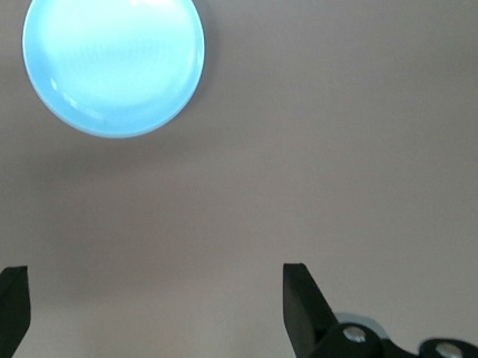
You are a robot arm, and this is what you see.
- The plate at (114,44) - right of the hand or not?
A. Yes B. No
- B
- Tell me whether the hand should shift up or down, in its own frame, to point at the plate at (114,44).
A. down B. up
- B
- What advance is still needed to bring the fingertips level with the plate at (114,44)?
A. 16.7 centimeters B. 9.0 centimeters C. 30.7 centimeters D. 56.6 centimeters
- C
